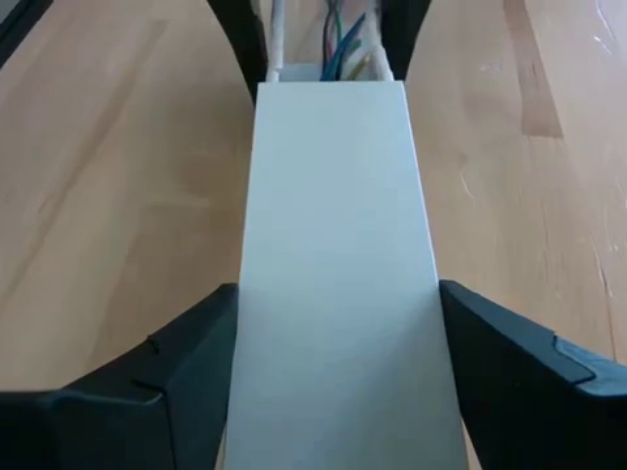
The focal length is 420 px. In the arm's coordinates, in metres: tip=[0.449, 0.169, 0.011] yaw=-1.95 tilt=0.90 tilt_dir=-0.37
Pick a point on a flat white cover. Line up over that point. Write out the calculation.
Flat white cover: at (333, 248)
Going straight down, the gripper lands at: (354, 304)
Offset right in the image: about -0.005 m
Offset up in the image: about 0.013 m
Image right, in the arm's axes = (cos(yaw), sin(yaw)) = (cos(-1.95), sin(-1.95)) = (-0.370, -0.929)
Image up, in the arm's axes = (-sin(yaw), cos(yaw)) = (0.929, -0.370)
Move = offset right * image right + offset up * image up = -0.005 * (-0.370, -0.929) + 0.013 * (0.929, -0.370) = (0.014, 0.000) m
New position = tip + move = (0.449, 0.169) + (0.014, 0.000) = (0.463, 0.169) m
Distance to move = sqrt(0.014^2 + 0.000^2) = 0.014 m
Lined up to begin with (within 0.02 m)? 0.014 < 0.02, so yes
